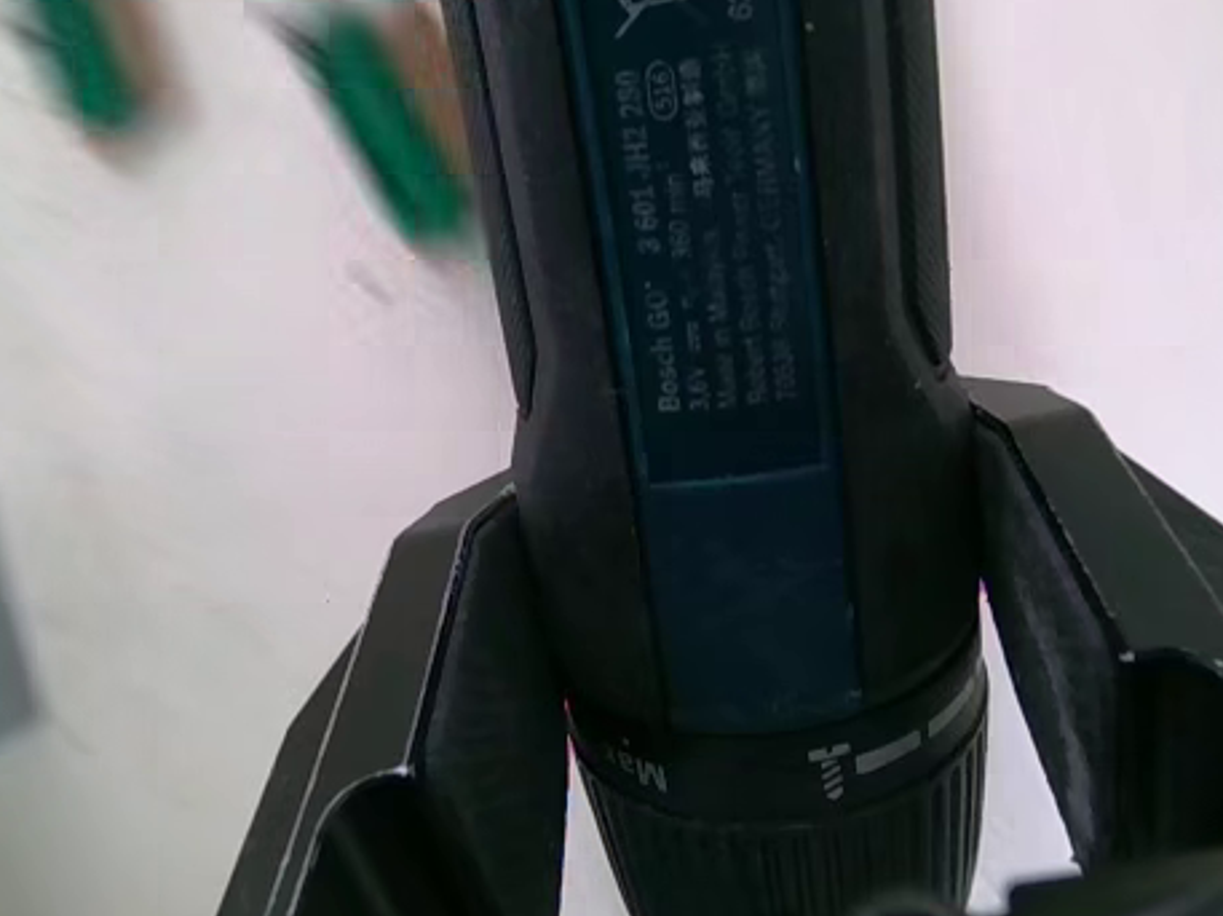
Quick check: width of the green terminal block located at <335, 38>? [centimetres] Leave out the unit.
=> 1.3
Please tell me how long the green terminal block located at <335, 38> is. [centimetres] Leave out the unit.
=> 4.5
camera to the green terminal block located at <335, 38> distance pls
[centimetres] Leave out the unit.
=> 17.0
